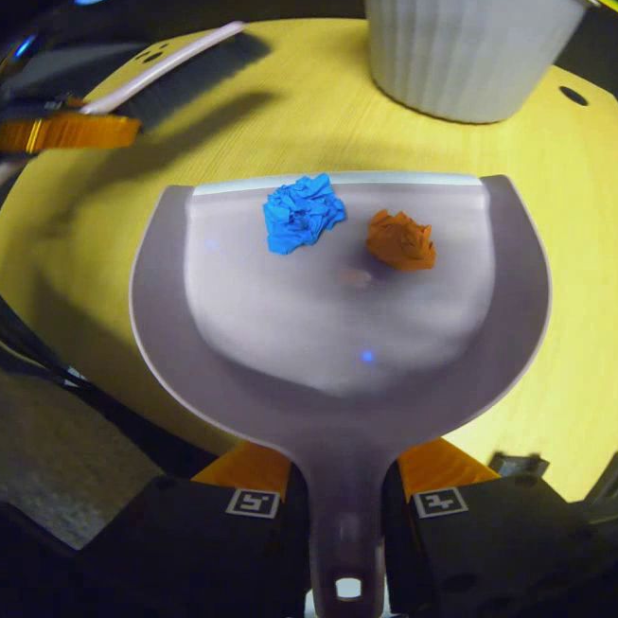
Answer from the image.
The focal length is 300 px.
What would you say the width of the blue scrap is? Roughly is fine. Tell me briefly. Around 5 centimetres across.
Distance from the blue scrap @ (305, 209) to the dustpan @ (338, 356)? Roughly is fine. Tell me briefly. About 10 centimetres, straight-line.
